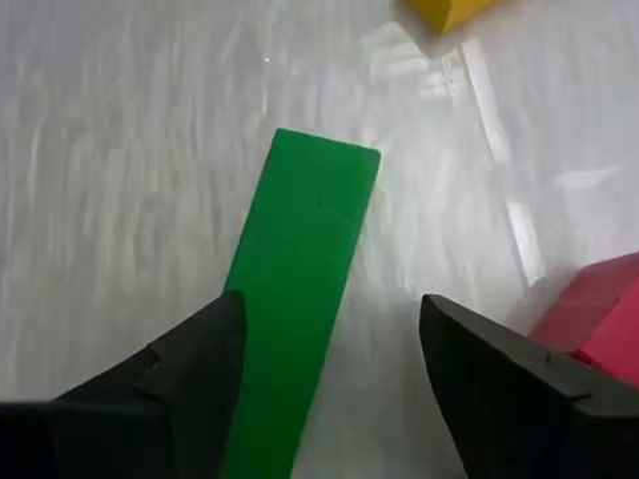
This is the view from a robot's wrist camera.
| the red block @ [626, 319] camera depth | 9cm |
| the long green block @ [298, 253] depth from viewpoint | 11cm |
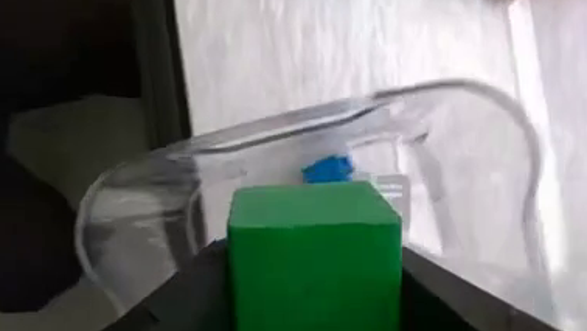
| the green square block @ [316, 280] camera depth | 9cm |
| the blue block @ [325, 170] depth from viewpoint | 25cm |
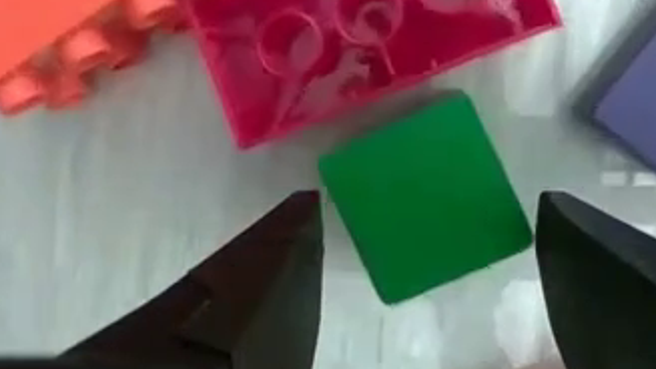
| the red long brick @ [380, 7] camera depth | 12cm |
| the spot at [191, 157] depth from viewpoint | 15cm |
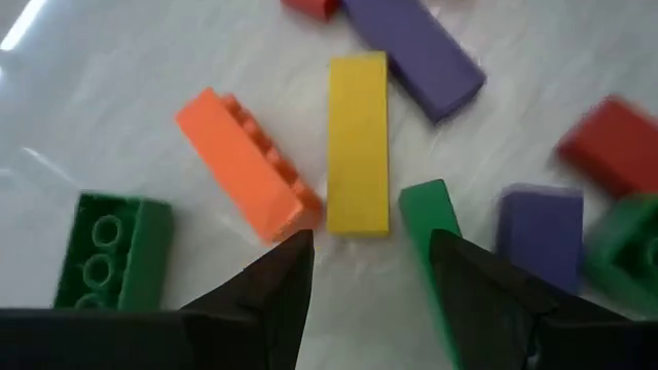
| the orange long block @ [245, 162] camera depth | 12cm |
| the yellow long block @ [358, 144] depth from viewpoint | 13cm |
